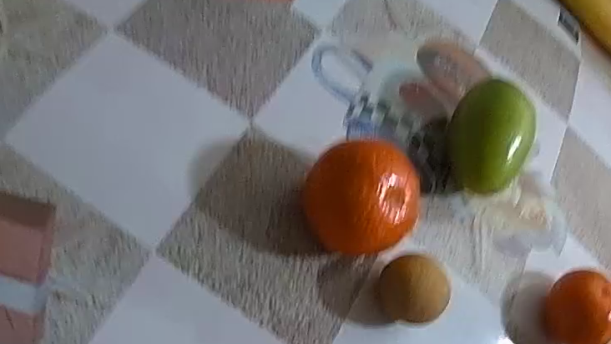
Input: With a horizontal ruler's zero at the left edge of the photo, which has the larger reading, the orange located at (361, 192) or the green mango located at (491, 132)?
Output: the green mango
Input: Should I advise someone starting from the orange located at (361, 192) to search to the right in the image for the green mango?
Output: yes
